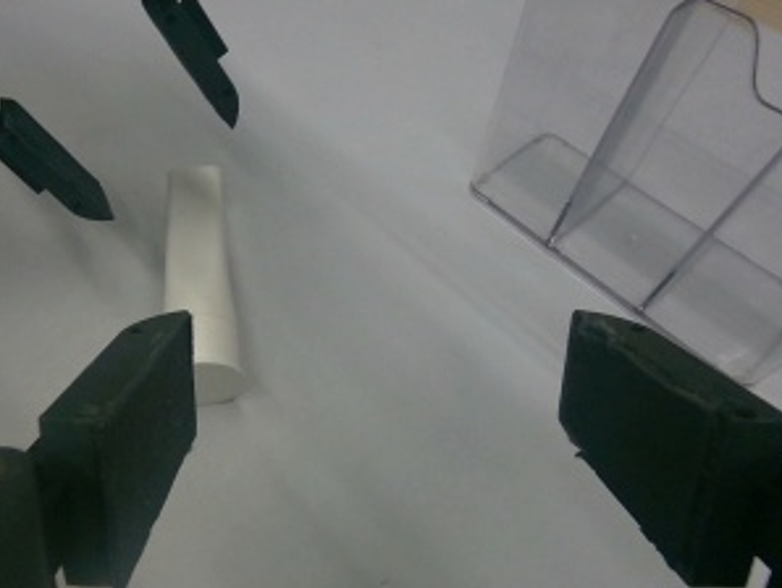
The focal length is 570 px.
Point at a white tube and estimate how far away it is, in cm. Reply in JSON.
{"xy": [198, 282], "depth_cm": 18.3}
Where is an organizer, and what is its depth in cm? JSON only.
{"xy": [680, 164], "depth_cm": 16.3}
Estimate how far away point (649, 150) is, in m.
0.168
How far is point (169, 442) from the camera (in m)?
0.084
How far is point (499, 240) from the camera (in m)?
0.227
